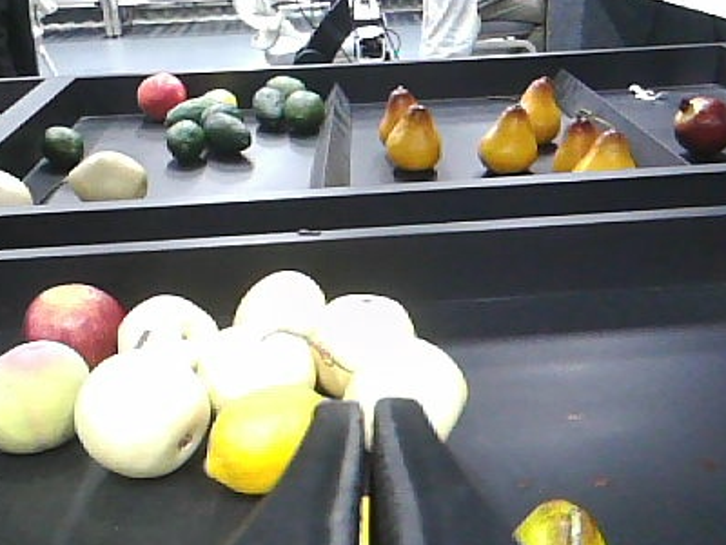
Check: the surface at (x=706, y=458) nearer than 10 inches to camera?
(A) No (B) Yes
A
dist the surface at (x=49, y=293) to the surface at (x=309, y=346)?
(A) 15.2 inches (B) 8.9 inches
B
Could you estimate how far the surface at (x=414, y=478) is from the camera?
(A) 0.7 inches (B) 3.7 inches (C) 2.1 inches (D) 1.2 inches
B
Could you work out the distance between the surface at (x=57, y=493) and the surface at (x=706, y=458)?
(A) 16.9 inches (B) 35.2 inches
A
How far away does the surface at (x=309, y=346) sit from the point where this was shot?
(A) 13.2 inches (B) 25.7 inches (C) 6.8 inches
B
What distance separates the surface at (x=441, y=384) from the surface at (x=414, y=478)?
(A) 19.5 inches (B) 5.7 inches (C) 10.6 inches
A
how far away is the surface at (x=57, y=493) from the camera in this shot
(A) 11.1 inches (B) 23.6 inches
B
